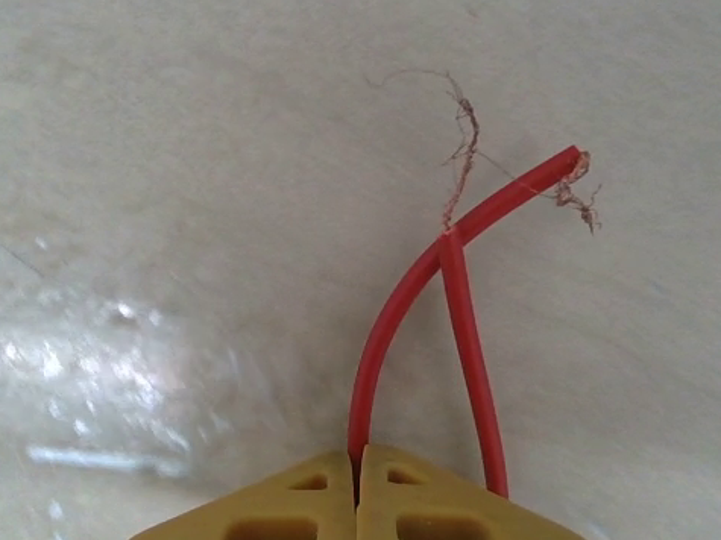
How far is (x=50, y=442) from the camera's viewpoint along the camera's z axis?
0.096 metres

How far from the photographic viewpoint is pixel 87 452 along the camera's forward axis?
9.7cm

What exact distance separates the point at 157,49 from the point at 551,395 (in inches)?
3.06

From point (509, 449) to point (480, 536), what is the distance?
0.028 meters

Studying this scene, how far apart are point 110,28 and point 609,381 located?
0.090 metres

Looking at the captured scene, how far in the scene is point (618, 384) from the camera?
95 millimetres

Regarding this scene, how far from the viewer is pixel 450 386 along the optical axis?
9.4 centimetres

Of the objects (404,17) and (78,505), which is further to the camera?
(78,505)

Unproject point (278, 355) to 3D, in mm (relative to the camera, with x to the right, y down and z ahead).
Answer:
(-13, 13, 92)

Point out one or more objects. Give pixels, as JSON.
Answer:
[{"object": "red cable", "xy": [387, 314]}]

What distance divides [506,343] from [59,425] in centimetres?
7.2

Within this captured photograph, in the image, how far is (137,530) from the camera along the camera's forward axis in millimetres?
101

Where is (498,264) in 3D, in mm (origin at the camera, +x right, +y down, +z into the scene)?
(20, -1, 89)

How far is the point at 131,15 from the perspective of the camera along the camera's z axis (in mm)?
78

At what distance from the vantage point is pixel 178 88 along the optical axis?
8.1cm

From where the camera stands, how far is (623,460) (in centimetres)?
9.9

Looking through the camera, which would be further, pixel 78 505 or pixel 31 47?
pixel 78 505
